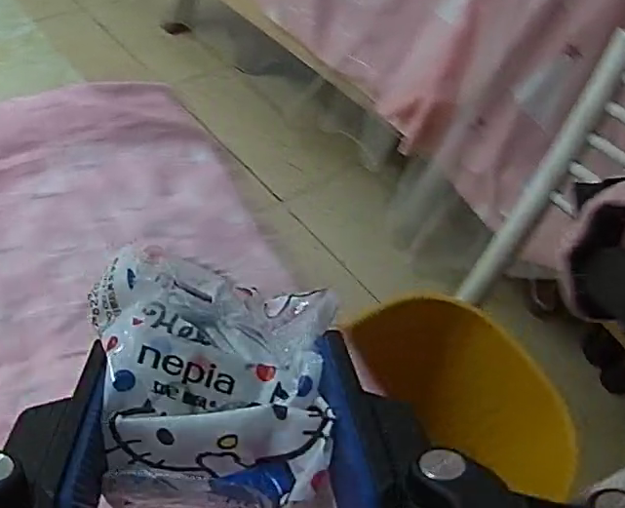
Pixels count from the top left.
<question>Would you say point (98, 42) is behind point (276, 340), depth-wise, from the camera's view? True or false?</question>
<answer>true</answer>
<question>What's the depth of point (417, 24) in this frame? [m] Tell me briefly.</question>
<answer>About 1.22 metres from the camera.</answer>
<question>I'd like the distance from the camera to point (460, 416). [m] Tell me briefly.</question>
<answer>0.53 metres, roughly.</answer>
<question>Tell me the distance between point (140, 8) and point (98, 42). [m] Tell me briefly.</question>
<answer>Straight line: 0.27 metres.</answer>
